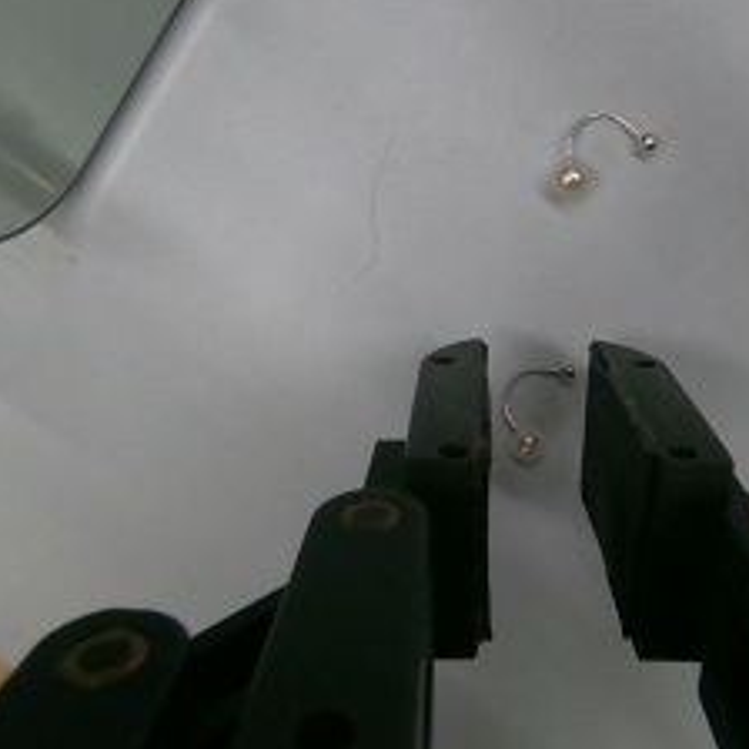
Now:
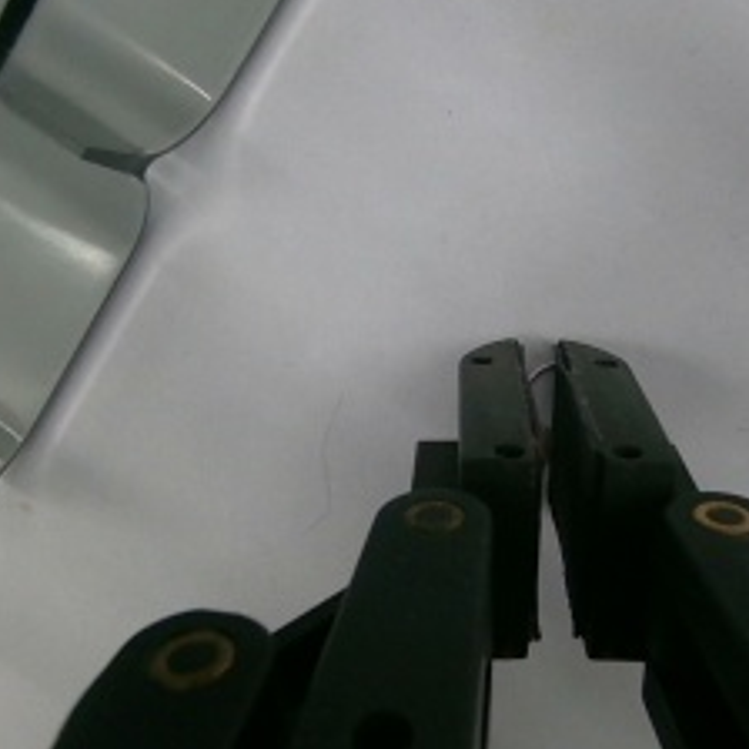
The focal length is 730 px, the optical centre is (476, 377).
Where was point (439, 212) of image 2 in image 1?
out of view
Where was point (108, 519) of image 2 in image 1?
[154, 271]
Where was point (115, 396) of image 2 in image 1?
[166, 141]
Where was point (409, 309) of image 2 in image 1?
[461, 50]
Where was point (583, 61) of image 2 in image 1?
out of view
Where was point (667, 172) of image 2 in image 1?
out of view
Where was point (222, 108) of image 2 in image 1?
out of view
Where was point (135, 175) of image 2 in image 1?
out of view
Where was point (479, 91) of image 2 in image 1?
out of view
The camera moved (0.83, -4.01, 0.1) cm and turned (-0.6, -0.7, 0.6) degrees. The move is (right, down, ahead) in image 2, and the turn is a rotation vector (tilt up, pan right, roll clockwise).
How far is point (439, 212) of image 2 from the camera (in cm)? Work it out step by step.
Match in image 1: out of view, so can't triangulate
Estimated depth ≈ 10.4 cm
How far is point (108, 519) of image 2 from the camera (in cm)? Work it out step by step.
Match in image 1: (154, 271)
Lens distortion: small
With the camera's turn undone = (154, 271) rotated by (0.6, 0.7, -0.6) degrees = (163, 267)
Parallax in y = 267 - 519 = -252 px
Pixels from centre = 267 - 377 = -110 px
Depth = (focal length × move down - pixels from centre × move ahead) / parallax = (730 × (-4.01) - (-110) × 0.1) / (-252) = (-2927.3 - (-11)) / (-252) = -2916.3 / (-252) = 11.6 cm
